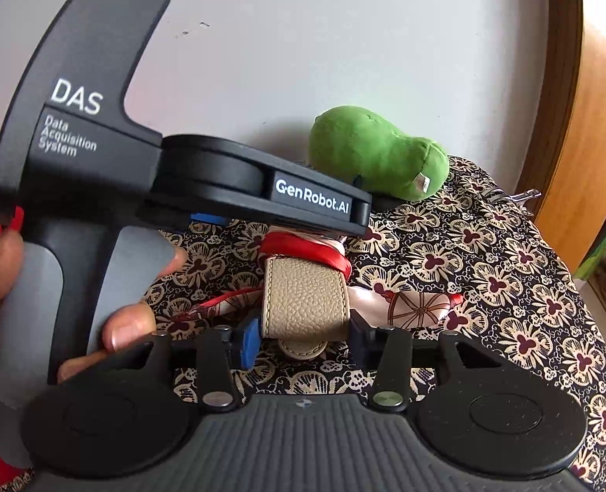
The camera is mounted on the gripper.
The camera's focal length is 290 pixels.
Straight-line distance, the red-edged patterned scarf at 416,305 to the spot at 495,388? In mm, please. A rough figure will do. 107 mm
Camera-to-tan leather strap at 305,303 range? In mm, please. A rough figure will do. 131 mm
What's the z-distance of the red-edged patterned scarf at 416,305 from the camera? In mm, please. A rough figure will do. 157 mm
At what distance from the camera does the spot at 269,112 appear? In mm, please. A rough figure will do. 305 mm
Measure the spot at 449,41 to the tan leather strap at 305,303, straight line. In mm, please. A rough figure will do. 348 mm
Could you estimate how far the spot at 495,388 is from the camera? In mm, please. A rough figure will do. 53 mm
